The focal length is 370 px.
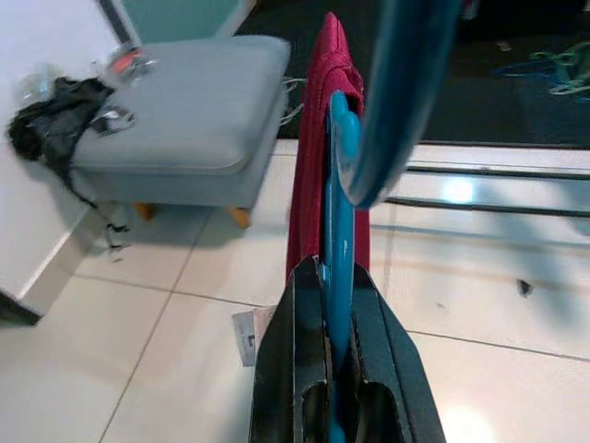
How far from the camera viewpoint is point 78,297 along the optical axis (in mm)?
1063

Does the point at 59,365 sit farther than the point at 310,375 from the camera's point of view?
Yes

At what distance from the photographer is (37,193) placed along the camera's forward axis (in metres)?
1.00

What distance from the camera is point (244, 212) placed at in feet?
3.54

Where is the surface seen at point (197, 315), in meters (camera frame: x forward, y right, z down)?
(0.963, -0.246, 0.255)

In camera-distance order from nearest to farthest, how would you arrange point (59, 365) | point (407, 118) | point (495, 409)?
point (407, 118), point (495, 409), point (59, 365)

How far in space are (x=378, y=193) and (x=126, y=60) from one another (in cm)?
122.8

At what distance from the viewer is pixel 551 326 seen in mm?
801

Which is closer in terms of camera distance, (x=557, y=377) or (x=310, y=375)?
(x=310, y=375)

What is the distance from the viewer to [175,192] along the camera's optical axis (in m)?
0.92

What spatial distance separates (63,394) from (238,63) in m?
0.92

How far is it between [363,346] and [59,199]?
120.0 cm

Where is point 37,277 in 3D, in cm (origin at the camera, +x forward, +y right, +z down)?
(101.8, -69.5, 16.8)

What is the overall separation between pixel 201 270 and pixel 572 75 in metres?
1.41

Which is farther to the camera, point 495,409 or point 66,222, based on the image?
point 66,222

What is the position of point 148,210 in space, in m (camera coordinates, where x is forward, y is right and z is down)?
(1.185, -0.456, -0.014)

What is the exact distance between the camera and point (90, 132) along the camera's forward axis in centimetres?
89.8

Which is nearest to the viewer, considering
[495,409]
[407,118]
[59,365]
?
[407,118]

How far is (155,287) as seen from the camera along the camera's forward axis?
1041mm

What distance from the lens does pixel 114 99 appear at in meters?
0.97

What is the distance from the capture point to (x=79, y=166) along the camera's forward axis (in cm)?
88.1

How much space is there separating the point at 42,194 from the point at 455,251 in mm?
1097

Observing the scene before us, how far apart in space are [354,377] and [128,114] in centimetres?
97.2
